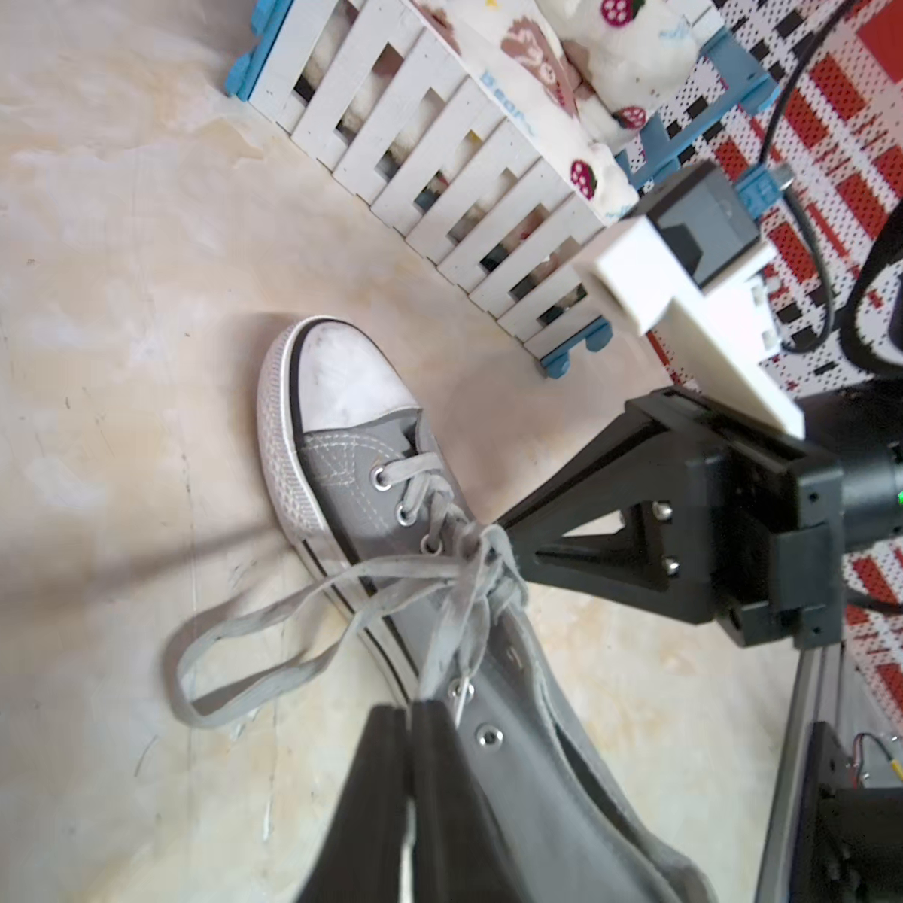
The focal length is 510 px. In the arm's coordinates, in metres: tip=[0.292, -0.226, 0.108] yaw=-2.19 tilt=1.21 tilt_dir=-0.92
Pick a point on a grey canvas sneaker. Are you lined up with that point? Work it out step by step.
Grey canvas sneaker: pixel (407, 566)
Going straight down, the gripper lands at: (215, 778)
Error right in the picture ≈ 0.040 m
Error up in the picture ≈ 0.059 m
Picture right, in the arm's axes = (cos(yaw), sin(yaw)) = (cos(-2.19), sin(-2.19)) = (-0.580, -0.814)
Picture up, in the arm's axes = (-sin(yaw), cos(yaw)) = (0.814, -0.580)
Move = error right × picture right + error up × picture up = 0.040 × (-0.580, -0.814) + 0.059 × (0.814, -0.580) = (0.025, -0.067) m
Target = tip + move = (0.292, -0.226) + (0.025, -0.067) = (0.317, -0.293) m
Length of the move = √(0.025² + (-0.067)²) = 0.072 m
Lined up (within 0.02 m)? 0.072 ≥ 0.02, so no
